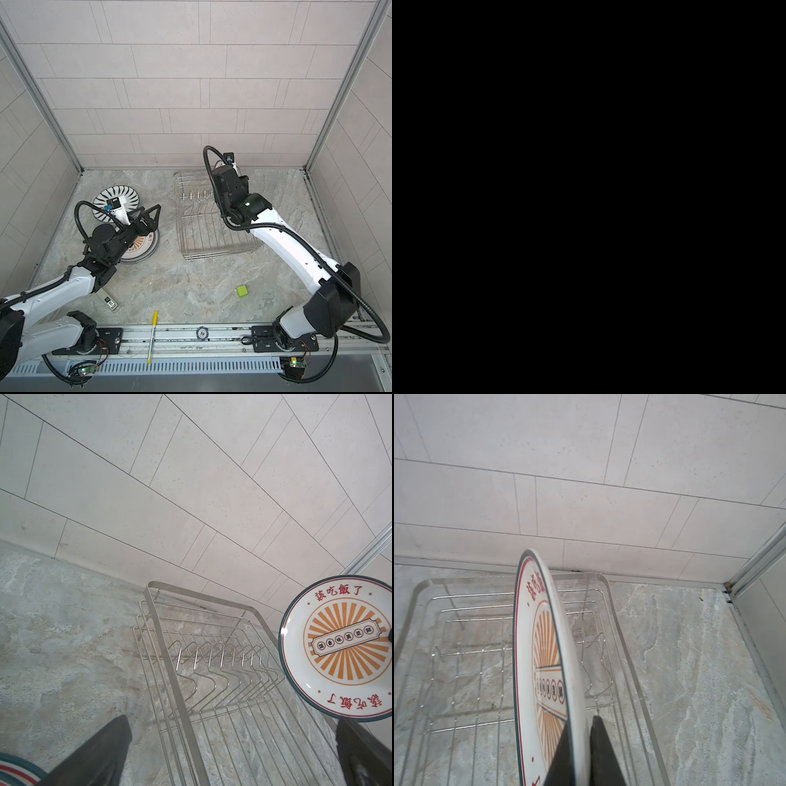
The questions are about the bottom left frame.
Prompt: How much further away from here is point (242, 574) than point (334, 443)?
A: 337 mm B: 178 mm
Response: B: 178 mm

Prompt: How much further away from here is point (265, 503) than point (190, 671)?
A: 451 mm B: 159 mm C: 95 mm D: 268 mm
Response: C: 95 mm

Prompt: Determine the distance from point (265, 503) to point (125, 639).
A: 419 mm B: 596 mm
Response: A: 419 mm

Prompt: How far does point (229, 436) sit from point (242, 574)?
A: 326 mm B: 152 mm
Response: A: 326 mm

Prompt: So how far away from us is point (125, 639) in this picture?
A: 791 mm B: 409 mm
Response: B: 409 mm

